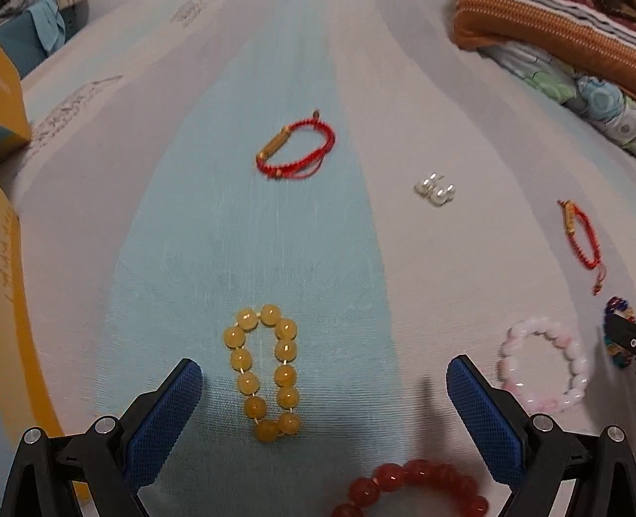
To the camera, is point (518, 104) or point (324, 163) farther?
point (518, 104)

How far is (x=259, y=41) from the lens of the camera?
41.2 centimetres

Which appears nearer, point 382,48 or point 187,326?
point 187,326

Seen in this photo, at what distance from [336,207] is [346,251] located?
0.033m

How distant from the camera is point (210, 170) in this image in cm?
19.6

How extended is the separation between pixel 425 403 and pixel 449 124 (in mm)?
270

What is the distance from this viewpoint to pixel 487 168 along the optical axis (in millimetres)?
233

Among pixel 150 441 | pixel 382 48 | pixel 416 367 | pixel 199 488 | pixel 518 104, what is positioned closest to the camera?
pixel 150 441

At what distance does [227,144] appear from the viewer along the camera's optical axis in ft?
0.702

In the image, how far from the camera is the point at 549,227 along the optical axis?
7.92 inches

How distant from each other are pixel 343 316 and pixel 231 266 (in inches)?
2.48

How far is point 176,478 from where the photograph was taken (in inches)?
3.78

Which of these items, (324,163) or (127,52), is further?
(127,52)

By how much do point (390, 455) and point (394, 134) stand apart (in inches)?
9.34

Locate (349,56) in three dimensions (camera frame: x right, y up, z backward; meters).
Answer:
(0.046, 0.311, -0.390)

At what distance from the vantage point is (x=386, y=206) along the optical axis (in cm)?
18.7

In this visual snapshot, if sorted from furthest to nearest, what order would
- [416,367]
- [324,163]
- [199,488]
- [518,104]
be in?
1. [518,104]
2. [324,163]
3. [416,367]
4. [199,488]

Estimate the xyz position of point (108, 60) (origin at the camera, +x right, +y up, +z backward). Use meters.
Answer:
(-0.414, 0.404, -0.400)

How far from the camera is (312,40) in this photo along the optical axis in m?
0.430

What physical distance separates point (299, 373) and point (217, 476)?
0.061m

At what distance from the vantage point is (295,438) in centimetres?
11.3

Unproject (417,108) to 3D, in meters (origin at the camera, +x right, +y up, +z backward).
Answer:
(0.106, 0.164, -0.289)

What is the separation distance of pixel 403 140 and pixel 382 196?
8.1 centimetres
